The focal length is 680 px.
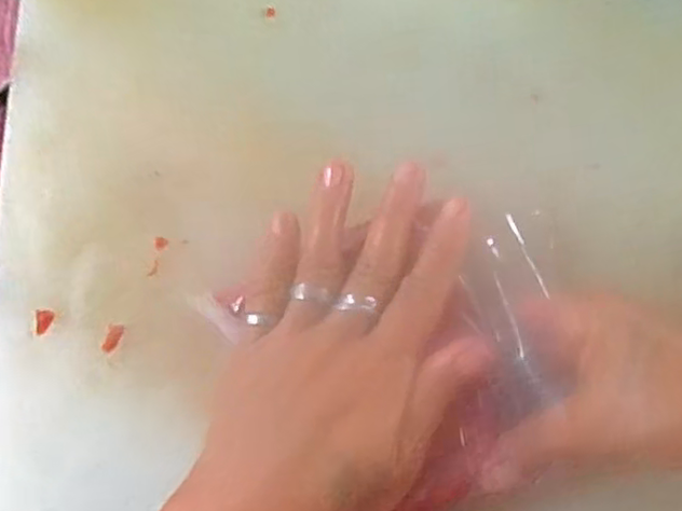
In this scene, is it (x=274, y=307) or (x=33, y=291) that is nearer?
(x=274, y=307)

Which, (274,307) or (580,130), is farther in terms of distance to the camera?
(580,130)

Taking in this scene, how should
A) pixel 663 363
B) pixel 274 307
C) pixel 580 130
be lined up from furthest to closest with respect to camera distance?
pixel 580 130 → pixel 274 307 → pixel 663 363

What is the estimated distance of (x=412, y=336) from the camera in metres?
0.257

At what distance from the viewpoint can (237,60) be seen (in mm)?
332

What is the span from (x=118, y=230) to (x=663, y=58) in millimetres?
265

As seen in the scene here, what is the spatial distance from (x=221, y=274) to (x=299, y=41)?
112mm

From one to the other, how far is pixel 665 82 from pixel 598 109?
37 mm

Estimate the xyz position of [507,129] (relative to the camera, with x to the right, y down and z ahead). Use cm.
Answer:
(7.9, -5.7, 31.4)

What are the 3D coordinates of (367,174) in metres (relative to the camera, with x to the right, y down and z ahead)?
(0.015, -0.036, 0.319)

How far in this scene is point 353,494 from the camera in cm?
23.7

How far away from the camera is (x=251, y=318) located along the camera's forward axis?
0.918ft

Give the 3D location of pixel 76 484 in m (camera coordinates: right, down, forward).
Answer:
(-0.113, 0.103, 0.316)

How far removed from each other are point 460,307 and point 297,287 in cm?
6.4

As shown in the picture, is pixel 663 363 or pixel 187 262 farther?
pixel 187 262

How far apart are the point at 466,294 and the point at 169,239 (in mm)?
140

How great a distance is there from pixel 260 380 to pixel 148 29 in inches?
6.64

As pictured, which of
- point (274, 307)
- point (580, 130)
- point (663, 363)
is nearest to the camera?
point (663, 363)

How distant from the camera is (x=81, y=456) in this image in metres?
0.318

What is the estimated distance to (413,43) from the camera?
1.069ft

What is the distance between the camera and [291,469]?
0.789 ft

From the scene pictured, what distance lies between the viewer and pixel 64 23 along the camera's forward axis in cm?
33.4

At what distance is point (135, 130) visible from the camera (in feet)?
1.074
